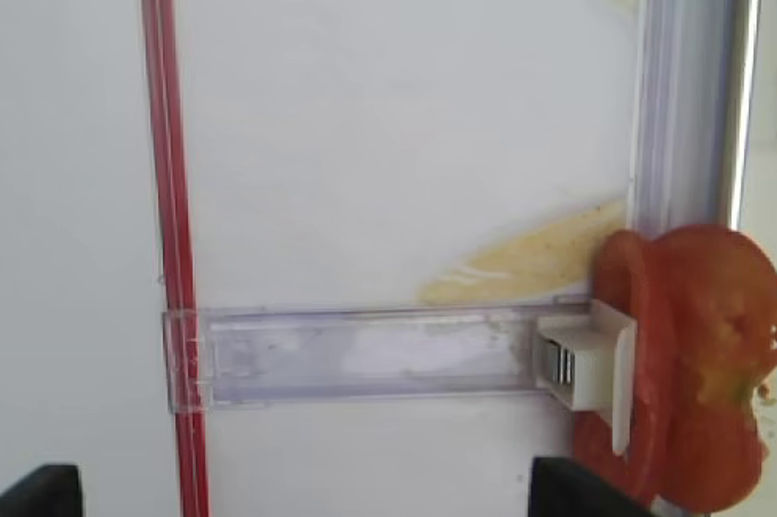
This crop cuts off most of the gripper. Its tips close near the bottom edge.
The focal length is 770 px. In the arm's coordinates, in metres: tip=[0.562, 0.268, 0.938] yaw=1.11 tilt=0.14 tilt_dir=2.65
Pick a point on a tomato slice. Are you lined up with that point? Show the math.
Tomato slice: at (624, 273)
Spot straight below the gripper: (297, 310)
Error right in the picture ≈ 0.104 m
Error up in the picture ≈ 0.017 m
Picture right, in the arm's axes = (cos(yaw), sin(yaw)) = (cos(1.11), sin(1.11)) = (0.445, 0.896)
Picture up, in the arm's axes = (-sin(yaw), cos(yaw)) = (-0.896, 0.445)
Move = error right × picture right + error up × picture up = 0.104 × (0.445, 0.896) + 0.017 × (-0.896, 0.445) = (0.031, 0.101) m
Goal = tip + move = (0.562, 0.268) + (0.031, 0.101) = (0.593, 0.369) m
Length of the move = √(0.031² + 0.101²) = 0.106 m
Lined up (within 0.02 m)? 0.106 ≥ 0.02, so no
